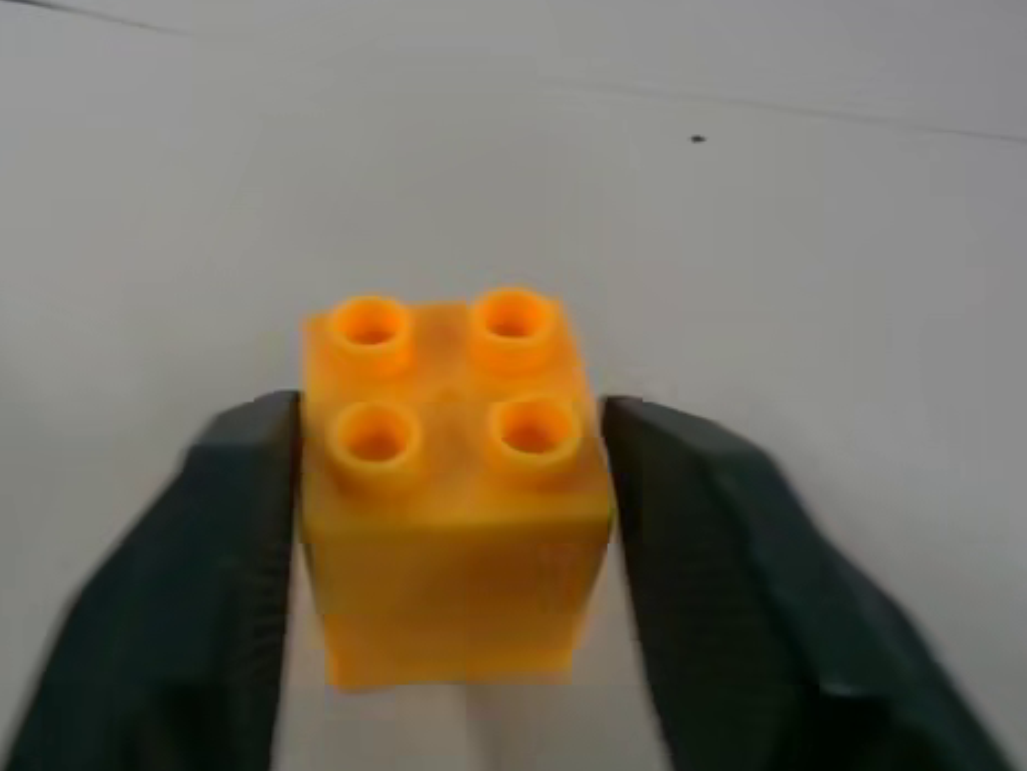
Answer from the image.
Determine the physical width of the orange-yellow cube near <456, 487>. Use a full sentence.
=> From the image, the width of the orange-yellow cube near <456, 487> is estimated at 31 millimetres.
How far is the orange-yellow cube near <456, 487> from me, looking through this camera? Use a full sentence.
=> The camera is separated from the orange-yellow cube near <456, 487> by 90 millimetres.
